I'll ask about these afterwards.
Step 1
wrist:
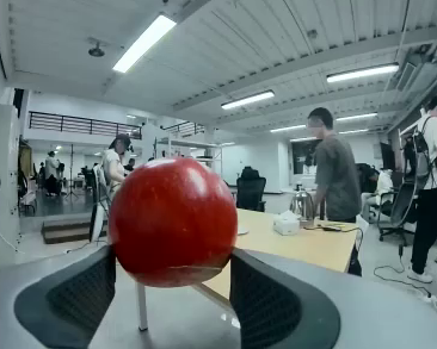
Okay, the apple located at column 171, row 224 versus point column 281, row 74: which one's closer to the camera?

the apple located at column 171, row 224

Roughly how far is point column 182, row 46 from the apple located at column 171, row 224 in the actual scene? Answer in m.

about 2.82 m

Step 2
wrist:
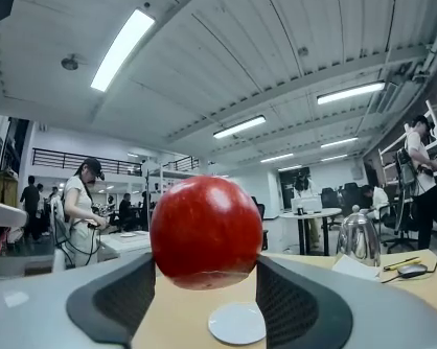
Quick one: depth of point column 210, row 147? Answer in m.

about 4.94 m

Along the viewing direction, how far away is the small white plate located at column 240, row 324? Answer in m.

about 0.28 m

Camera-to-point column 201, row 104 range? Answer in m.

about 2.82 m

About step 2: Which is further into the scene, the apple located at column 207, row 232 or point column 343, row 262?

point column 343, row 262

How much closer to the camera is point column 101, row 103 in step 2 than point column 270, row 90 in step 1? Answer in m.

1.11 m

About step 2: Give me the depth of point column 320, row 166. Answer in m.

about 4.72 m

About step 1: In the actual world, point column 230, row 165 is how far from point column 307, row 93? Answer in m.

about 3.32 m

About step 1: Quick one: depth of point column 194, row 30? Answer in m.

about 1.87 m

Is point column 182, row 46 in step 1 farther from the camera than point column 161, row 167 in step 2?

no

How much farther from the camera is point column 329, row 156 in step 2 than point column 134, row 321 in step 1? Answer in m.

3.42 m

